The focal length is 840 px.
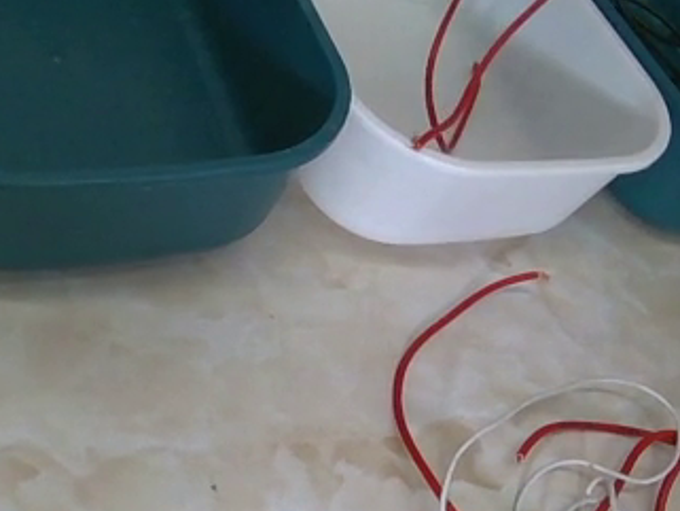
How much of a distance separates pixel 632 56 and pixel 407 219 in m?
0.141

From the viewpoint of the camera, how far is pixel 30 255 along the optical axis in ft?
0.865

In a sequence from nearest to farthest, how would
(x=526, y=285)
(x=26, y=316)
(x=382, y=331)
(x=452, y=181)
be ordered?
1. (x=26, y=316)
2. (x=452, y=181)
3. (x=382, y=331)
4. (x=526, y=285)

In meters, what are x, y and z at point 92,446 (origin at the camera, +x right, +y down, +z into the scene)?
(-0.079, 0.061, 0.255)

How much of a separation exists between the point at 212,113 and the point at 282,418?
14.1cm

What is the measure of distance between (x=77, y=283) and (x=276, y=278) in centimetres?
7.8

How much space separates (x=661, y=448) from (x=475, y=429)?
85 millimetres

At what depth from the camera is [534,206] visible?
35.5 cm

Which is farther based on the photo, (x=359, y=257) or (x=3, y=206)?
(x=359, y=257)

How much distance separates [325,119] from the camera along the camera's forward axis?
0.289 meters

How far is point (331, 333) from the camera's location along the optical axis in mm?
321

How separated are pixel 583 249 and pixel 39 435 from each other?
0.268 m

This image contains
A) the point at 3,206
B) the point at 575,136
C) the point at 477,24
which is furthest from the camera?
the point at 477,24

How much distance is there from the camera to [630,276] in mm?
411

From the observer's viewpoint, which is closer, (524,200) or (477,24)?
(524,200)

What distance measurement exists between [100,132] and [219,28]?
0.260 feet

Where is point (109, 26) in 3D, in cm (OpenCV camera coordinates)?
(-10.4, -10.3, 36.9)

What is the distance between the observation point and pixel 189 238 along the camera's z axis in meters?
0.289

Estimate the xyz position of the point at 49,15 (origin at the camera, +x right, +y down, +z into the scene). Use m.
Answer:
(-0.129, -0.107, 0.360)

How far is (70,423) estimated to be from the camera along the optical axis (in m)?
0.257

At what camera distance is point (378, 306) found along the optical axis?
339 mm

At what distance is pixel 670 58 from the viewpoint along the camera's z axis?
546 mm

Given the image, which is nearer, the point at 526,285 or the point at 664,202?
the point at 526,285
